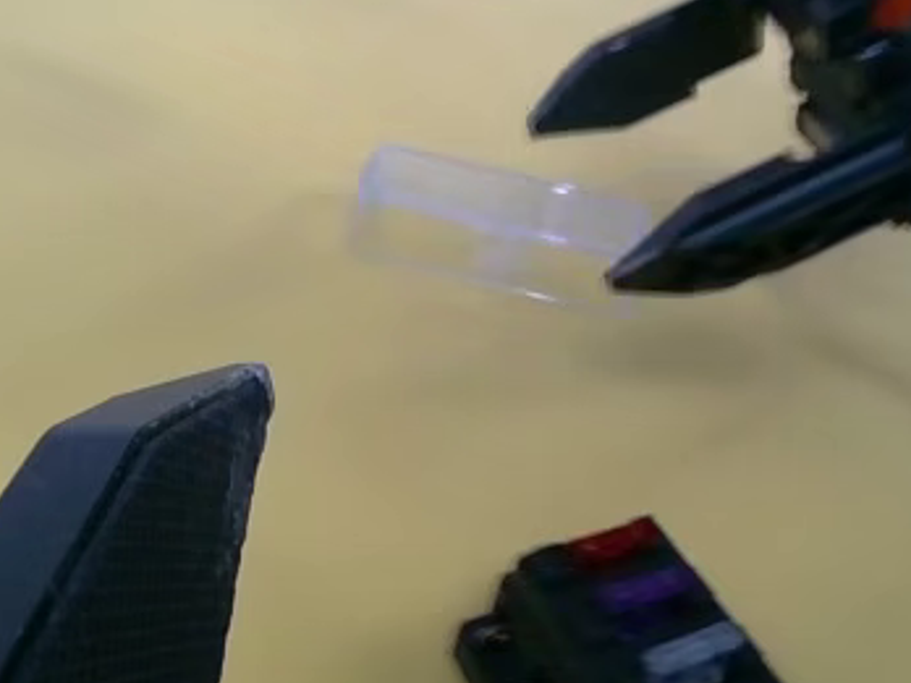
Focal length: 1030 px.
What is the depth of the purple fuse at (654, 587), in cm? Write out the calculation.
True size ≈ 2.0 cm
Endpoints: (601, 601), (695, 577)
Apparent size = √((695 − 601)² + (601 − 577)²) = 97 px
Depth = focal length × true size ÷ apparent size = 1030 × 2.0 ÷ 97 = 21.2 cm
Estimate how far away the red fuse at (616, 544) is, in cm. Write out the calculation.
True size ≈ 1.8 cm
Endpoints: (575, 558), (657, 531)
Apparent size = √((657 − 575)² + (558 − 531)²) = 86 px
Depth = focal length × true size ÷ apparent size = 1030 × 1.8 ÷ 86 = 21.6 cm
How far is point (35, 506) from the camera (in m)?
0.068
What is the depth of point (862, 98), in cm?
26.3
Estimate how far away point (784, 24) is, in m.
0.285
